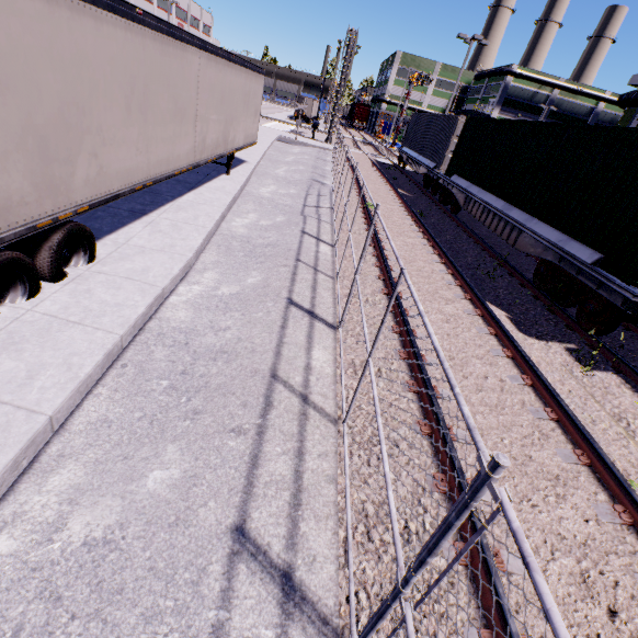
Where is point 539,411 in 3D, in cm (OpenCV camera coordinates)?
(320, 133, 514)

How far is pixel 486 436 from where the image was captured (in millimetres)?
4489

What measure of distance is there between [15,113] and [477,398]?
22.1 ft

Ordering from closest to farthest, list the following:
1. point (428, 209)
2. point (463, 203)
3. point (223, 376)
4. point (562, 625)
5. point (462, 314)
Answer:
point (562, 625)
point (223, 376)
point (462, 314)
point (463, 203)
point (428, 209)

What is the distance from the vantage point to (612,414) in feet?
18.8

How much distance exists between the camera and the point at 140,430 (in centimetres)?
399

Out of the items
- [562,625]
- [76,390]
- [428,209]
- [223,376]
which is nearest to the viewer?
[562,625]

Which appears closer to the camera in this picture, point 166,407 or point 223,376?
point 166,407

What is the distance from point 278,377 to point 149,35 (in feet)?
20.4

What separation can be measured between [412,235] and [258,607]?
11.1m

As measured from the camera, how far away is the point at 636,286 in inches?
263

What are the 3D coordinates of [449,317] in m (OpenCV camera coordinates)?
(2.67, -0.05, 7.16)

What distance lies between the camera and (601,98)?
54381 millimetres

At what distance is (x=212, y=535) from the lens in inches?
117

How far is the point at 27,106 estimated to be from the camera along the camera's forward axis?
3.94 metres

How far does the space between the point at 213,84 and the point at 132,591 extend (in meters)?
10.6

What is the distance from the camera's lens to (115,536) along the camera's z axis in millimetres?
2830

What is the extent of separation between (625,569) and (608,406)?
3.26 m

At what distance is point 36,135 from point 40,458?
12.2 feet

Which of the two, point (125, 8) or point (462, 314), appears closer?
point (125, 8)

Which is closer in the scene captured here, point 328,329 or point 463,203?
point 328,329

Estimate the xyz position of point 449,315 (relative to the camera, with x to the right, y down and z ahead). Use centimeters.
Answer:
(270, -9, 725)

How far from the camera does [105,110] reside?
5.24 metres
